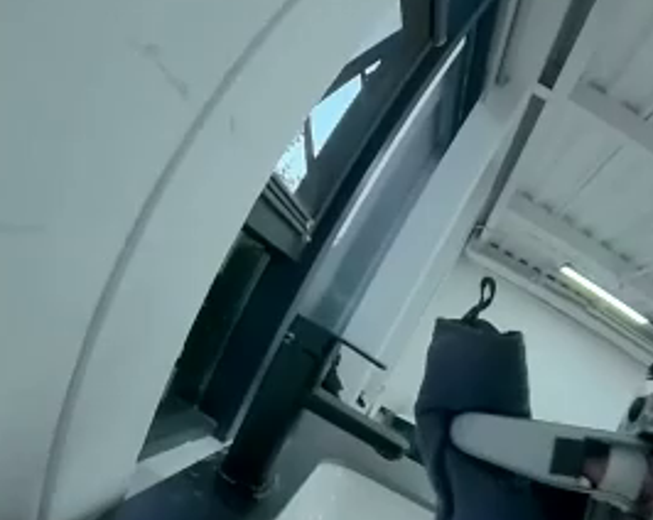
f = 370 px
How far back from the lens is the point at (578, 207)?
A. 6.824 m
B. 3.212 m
B

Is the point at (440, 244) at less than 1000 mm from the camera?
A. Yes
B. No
B

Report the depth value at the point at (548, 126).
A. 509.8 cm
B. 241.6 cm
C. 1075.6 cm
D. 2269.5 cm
B

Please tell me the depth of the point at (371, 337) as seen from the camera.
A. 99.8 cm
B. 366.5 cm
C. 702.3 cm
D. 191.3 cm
D

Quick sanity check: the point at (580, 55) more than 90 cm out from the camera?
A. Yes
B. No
A

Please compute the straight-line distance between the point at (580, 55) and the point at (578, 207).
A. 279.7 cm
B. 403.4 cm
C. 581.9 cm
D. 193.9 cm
D

